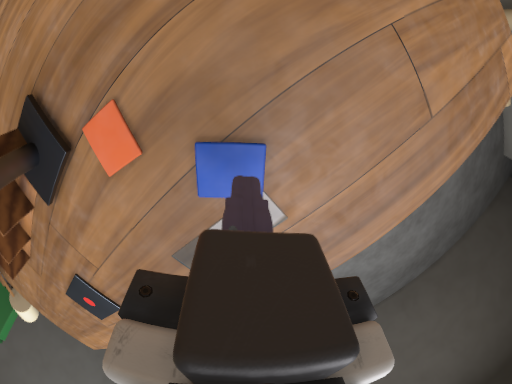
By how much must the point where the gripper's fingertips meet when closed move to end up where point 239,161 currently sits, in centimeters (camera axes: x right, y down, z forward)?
(-0.7, -2.4, 2.7)

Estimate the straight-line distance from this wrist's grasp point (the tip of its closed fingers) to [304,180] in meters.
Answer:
0.077

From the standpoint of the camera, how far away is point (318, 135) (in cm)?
19.3

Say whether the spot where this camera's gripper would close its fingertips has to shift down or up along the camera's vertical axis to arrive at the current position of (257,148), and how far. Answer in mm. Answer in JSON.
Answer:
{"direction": "up", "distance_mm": 36}

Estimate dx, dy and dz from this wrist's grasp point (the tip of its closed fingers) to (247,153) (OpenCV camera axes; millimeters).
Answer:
(0, -31, 23)

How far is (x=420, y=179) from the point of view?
22.3 centimetres

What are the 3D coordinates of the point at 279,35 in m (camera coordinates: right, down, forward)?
(0.021, -0.143, 0.146)

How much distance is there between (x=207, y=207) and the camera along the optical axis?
0.737ft

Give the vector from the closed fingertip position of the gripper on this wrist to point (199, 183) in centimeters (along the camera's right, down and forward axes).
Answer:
(-5.0, -0.3, 3.6)

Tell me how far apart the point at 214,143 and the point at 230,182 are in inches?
1.69

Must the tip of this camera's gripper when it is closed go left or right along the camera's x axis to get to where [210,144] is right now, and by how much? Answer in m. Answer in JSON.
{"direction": "left", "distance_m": 0.035}

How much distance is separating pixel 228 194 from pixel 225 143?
5.4cm

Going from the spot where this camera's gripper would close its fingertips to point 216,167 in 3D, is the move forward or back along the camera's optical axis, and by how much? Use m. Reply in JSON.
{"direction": "forward", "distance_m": 0.029}

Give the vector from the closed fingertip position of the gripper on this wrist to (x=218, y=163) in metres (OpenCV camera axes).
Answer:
(-0.028, -0.022, 0.027)

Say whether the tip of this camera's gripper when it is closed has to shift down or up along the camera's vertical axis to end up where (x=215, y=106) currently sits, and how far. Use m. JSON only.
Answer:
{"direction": "up", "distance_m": 0.074}

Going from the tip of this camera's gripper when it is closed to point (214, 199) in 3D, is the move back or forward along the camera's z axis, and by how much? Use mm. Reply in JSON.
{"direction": "forward", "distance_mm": 52}

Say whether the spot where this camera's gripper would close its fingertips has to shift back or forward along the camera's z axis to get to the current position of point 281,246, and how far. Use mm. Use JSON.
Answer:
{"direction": "back", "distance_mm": 122}

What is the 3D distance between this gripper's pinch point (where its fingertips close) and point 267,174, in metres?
0.048

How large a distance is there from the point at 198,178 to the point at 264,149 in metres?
0.073

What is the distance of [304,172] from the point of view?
0.211 meters
